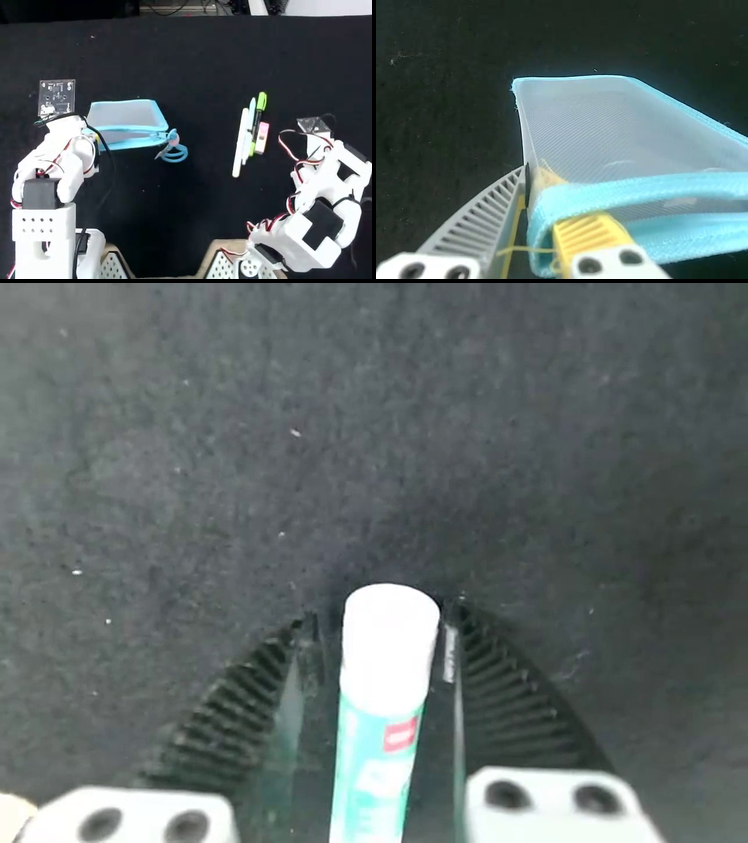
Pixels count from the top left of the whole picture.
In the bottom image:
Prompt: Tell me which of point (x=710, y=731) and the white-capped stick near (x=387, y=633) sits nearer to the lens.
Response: The nearer one is the white-capped stick near (x=387, y=633).

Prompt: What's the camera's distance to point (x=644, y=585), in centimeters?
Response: 11.9 cm, roughly.

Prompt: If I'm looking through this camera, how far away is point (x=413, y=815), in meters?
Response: It's roughly 0.166 m from the lens.

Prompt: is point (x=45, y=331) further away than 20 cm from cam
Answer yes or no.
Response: no

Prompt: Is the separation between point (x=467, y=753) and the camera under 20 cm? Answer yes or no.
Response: yes

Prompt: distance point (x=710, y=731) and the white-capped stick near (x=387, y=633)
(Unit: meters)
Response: Somewhere around 0.093 m.

